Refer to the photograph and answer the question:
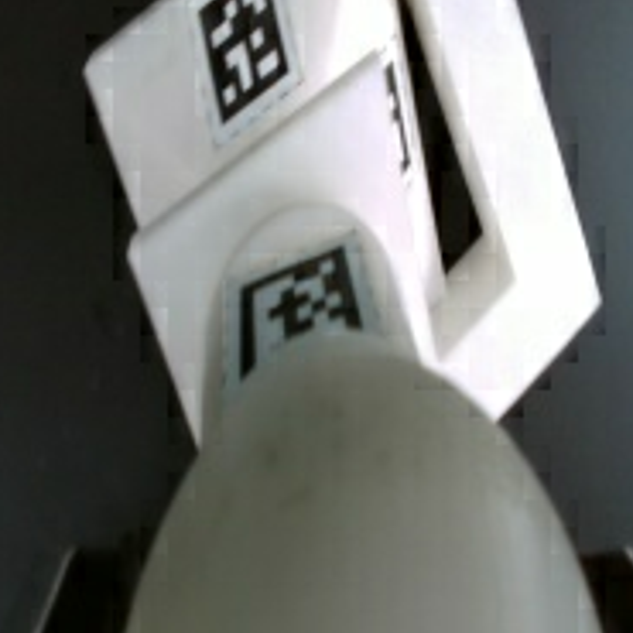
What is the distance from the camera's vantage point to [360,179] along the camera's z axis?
0.117 metres

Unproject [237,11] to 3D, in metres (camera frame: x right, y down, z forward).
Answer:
(-0.022, -0.048, 0.151)

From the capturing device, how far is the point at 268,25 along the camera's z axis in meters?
0.151

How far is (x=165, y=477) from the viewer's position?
7.70 inches

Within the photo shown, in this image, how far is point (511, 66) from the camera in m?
0.144

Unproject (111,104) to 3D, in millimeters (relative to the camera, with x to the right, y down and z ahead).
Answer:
(-58, -34, 153)

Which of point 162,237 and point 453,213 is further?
point 453,213

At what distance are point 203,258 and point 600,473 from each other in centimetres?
16.1

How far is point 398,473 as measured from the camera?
70 mm

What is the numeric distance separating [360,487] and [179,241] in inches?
2.51

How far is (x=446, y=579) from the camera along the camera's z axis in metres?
0.064

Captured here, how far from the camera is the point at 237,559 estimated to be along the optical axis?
68 mm

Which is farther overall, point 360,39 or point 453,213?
point 453,213

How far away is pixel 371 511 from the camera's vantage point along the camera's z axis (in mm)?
68

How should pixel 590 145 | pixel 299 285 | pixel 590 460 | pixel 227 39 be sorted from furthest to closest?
pixel 590 460 → pixel 590 145 → pixel 227 39 → pixel 299 285

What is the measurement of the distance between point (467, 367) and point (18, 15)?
148mm

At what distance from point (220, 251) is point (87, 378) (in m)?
0.092

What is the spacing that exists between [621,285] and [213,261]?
14.7 centimetres

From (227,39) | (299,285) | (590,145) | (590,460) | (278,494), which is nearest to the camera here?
(278,494)

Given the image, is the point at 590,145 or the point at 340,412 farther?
the point at 590,145

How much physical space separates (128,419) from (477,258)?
12.3 cm

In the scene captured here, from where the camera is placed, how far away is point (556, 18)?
0.172 meters

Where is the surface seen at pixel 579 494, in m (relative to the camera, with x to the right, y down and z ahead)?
(0.099, 0.038, 0.206)
